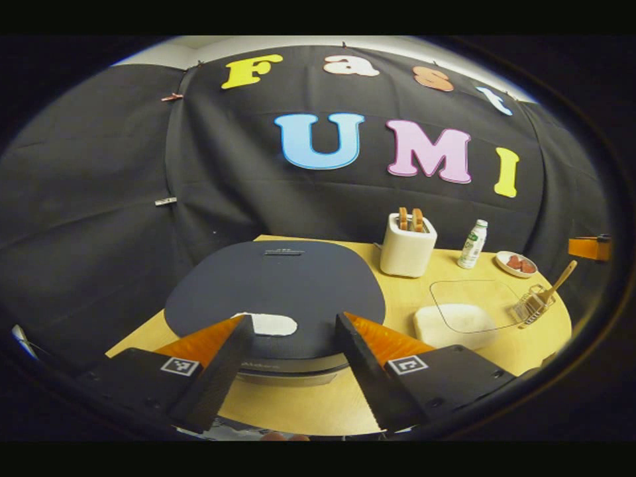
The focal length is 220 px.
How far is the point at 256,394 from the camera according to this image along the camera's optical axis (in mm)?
228

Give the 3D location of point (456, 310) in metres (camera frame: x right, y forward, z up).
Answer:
(0.330, 0.393, -0.186)

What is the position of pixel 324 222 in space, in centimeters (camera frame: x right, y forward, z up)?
(2.7, 87.2, 7.3)

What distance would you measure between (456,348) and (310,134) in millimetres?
843

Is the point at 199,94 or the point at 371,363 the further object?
the point at 199,94

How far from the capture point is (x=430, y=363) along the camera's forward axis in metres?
0.073

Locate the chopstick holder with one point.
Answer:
(532, 306)

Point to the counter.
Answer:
[333,411]

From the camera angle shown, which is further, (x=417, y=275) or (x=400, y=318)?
(x=417, y=275)

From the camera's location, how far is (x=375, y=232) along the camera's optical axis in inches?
33.27

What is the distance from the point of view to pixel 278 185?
82.8 centimetres

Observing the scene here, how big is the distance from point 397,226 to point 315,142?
48.0 centimetres

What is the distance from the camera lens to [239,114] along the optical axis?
2.358 feet

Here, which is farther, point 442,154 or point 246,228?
point 246,228

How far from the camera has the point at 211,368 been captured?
0.074 metres

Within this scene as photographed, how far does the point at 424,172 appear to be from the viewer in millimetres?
711

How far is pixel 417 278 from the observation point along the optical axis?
566 mm

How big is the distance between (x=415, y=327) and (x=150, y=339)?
54.4 cm

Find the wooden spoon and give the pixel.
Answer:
[558, 281]

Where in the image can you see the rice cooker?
[275, 291]

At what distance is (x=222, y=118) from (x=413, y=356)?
3.374ft
